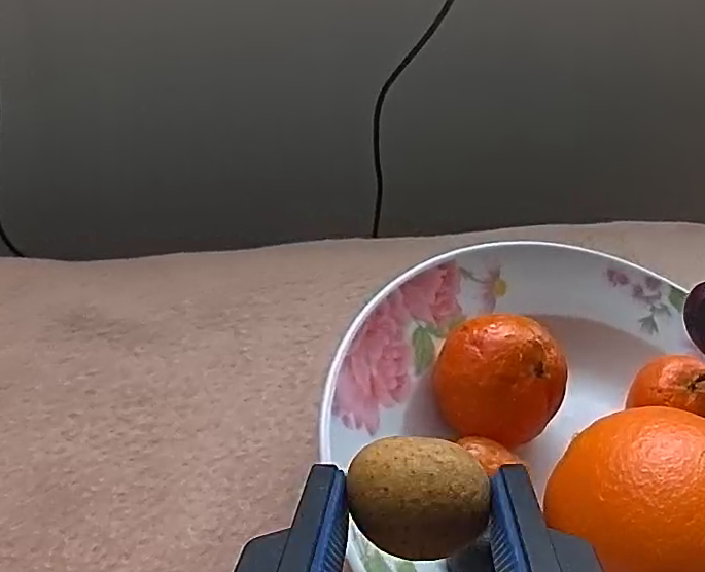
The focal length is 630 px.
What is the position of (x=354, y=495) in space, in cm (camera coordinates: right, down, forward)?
(0.0, 3.8, 11.2)

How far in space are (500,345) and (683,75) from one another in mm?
375

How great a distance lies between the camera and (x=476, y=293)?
216 mm

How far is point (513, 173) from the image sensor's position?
1.462ft

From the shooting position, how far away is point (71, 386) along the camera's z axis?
0.19m

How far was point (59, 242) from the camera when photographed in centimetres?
37.6

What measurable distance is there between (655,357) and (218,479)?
0.531ft

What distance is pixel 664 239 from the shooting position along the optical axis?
311 mm

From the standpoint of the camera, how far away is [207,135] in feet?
1.18

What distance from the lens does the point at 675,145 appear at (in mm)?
475

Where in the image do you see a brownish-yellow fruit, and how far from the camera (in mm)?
[419,497], 107 mm

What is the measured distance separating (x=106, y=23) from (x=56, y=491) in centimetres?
24.2

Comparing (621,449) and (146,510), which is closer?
(621,449)

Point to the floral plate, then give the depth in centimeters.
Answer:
[391, 337], 19.2 centimeters

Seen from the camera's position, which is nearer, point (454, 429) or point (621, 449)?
point (621, 449)

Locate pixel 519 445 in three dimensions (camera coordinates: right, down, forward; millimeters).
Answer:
(50, 48, 183)

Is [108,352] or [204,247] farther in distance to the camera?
[204,247]

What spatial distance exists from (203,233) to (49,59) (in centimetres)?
15.4

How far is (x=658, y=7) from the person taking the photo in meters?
0.38
